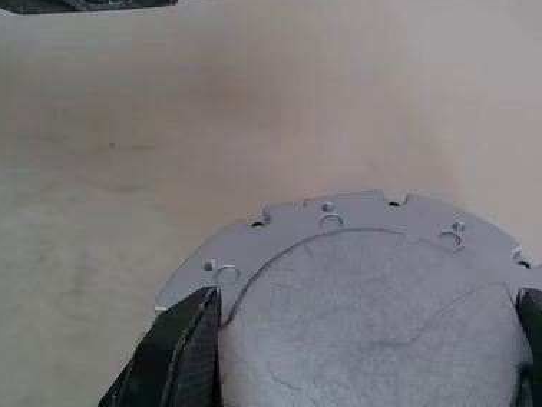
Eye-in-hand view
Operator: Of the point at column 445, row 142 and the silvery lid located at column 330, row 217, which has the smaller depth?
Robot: The silvery lid located at column 330, row 217
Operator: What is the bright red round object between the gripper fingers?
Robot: The round object between the fingers isn't red; it's a grey, disc-like piece that looks like a lid.
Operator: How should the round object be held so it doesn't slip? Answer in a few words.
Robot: Grip it firmly by opposite sides.
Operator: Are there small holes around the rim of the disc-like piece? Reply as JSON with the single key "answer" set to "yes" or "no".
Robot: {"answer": "yes"}
